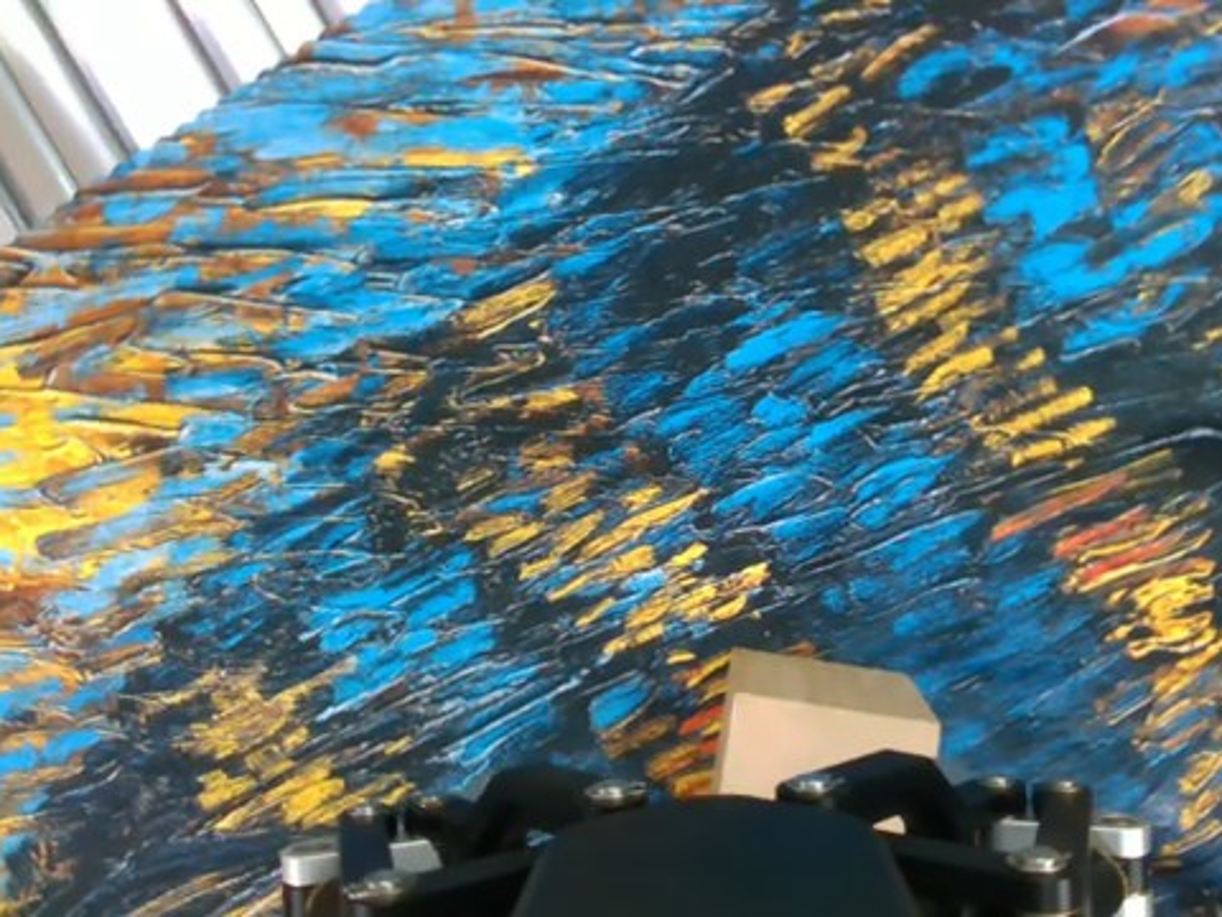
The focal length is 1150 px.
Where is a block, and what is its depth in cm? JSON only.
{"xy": [815, 714], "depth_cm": 32.4}
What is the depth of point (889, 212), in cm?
37.2
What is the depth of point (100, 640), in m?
0.382
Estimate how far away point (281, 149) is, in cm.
37.2
